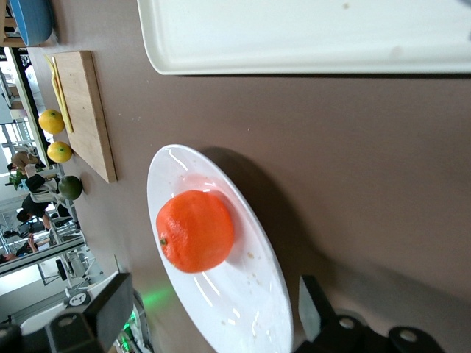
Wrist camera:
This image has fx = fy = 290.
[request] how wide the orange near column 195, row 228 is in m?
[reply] 0.062 m
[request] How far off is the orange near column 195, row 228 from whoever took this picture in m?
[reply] 0.222 m
